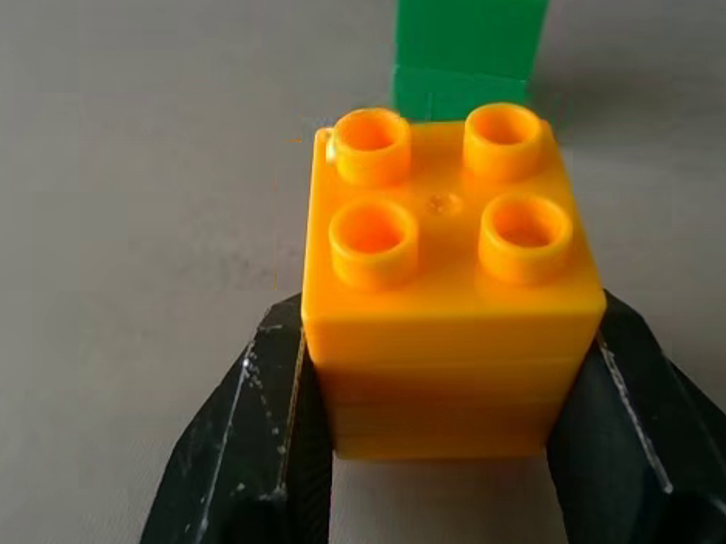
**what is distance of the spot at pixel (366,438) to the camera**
83 millimetres

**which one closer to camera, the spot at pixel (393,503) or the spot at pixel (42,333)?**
the spot at pixel (393,503)

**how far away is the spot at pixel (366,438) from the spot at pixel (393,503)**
10 millimetres

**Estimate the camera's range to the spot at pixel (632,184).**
132 millimetres

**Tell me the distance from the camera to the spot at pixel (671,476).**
57 millimetres

